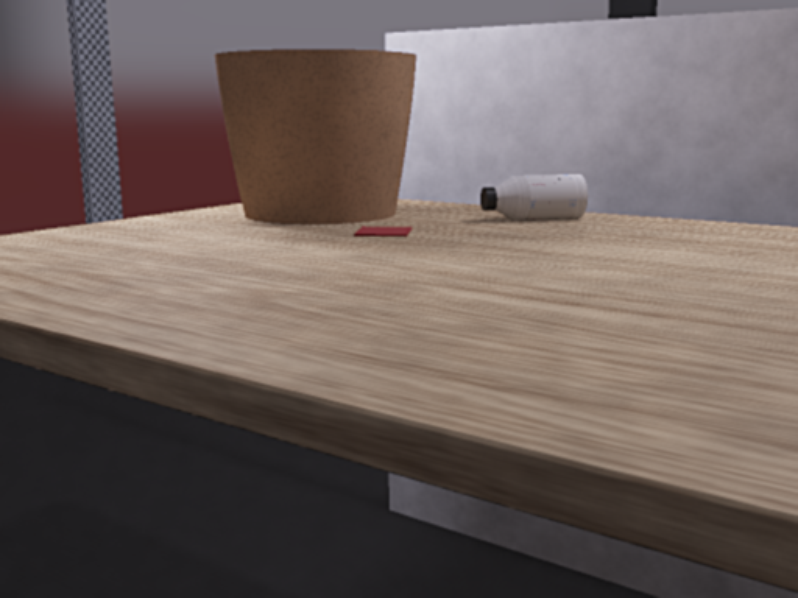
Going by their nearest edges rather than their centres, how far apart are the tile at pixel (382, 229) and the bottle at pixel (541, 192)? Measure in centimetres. 10.7 cm
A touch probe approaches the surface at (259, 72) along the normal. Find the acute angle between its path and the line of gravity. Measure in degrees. 85 degrees
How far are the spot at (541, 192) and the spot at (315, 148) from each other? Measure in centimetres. 28.0 cm
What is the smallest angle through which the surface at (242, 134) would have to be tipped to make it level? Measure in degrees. 81 degrees
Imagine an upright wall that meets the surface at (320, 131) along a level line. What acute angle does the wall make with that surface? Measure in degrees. 8 degrees
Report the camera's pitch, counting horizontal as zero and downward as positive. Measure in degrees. 13 degrees
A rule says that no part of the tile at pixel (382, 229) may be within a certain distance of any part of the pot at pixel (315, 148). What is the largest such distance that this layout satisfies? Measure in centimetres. 4.8 cm
